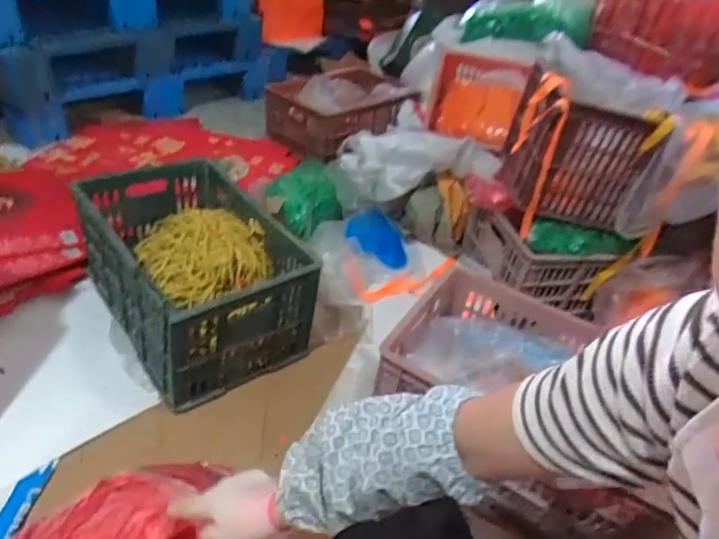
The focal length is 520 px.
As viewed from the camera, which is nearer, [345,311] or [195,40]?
[345,311]

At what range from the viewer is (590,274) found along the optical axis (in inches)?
46.80

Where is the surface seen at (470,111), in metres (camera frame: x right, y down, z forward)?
(0.324, -0.463, 1.516)

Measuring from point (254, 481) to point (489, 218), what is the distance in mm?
932

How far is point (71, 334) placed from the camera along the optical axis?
107.9 cm

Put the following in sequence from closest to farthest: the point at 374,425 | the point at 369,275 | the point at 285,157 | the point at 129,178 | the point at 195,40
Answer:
the point at 374,425
the point at 129,178
the point at 369,275
the point at 285,157
the point at 195,40

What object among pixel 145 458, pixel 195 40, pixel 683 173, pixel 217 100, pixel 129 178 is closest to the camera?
pixel 145 458

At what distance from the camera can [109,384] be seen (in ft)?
3.171

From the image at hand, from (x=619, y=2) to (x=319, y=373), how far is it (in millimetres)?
1654

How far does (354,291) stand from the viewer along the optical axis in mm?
1303

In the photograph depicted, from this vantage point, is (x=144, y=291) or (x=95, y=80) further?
(x=95, y=80)

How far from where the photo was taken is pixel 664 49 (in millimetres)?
1682

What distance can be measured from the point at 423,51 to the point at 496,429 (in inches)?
82.92

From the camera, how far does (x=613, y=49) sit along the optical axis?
67.05 inches

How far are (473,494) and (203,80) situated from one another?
2.149 metres

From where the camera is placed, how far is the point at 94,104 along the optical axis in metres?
1.938

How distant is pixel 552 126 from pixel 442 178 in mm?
397

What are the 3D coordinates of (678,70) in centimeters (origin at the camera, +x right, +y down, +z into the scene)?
(105.8, -65.9, 171.8)

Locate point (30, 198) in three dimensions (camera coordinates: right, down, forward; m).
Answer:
(-0.834, -0.179, 1.316)

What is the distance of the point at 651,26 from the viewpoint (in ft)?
5.539

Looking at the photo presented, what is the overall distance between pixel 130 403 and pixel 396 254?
2.483 ft

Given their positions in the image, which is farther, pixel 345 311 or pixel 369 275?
pixel 369 275

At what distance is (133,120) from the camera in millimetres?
1821
